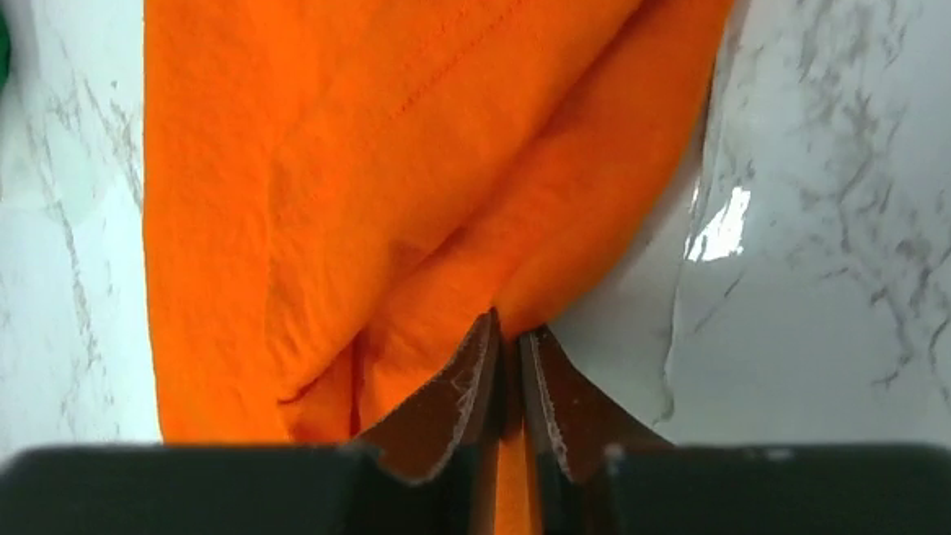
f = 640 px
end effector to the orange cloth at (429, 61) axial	31mm.
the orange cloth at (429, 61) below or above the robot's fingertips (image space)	Above.
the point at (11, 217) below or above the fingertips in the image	Above.
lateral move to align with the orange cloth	Left by 16mm.
